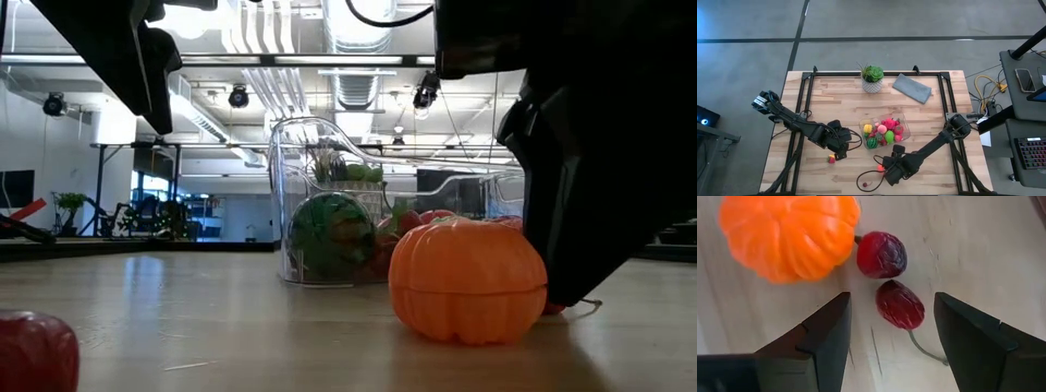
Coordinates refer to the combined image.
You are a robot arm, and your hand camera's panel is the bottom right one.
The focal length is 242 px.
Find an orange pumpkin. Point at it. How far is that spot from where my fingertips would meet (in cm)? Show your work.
Where the fingertips would meet: pixel (899, 302), depth ≈ 10.9 cm
Orange pumpkin: pixel (790, 215), depth ≈ 8.1 cm
Ahead = object depth - fingertip depth = 8.1 - 10.9 = -2.8 cm
Right of the fingertips ≈ -4.0 cm
Down from the fingertips ≈ -3.4 cm
Straight-line distance = √(ahead² + right² + down²) = √((-2.8)² + (-4.0)² + (-3.4)²) = 5.9 cm
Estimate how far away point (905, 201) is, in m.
0.12
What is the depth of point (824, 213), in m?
0.09
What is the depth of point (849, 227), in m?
0.09
